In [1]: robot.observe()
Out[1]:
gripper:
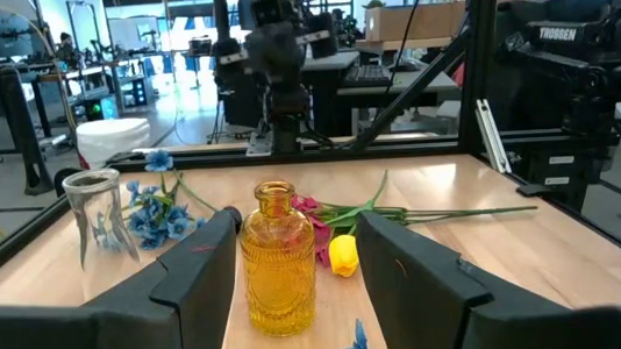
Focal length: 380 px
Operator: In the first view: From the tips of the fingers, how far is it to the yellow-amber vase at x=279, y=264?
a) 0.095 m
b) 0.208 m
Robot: b
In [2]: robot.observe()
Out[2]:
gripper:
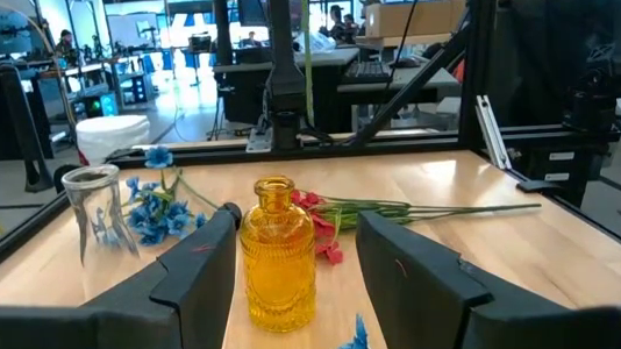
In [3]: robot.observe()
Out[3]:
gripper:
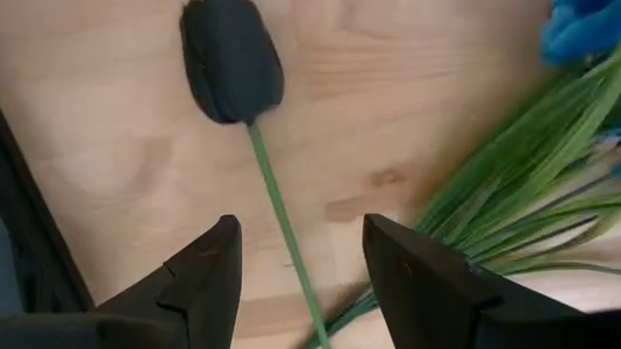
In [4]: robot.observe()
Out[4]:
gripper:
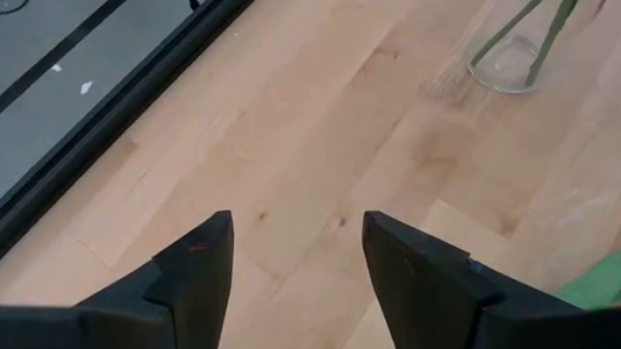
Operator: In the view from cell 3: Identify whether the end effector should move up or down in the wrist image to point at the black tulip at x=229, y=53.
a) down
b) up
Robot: b
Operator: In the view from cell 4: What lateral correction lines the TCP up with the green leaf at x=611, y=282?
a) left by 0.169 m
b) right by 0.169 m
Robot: b
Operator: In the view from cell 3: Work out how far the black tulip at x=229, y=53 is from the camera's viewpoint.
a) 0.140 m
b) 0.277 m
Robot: a
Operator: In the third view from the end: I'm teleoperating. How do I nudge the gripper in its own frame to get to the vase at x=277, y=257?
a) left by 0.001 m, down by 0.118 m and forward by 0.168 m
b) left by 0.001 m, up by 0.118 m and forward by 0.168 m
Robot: a
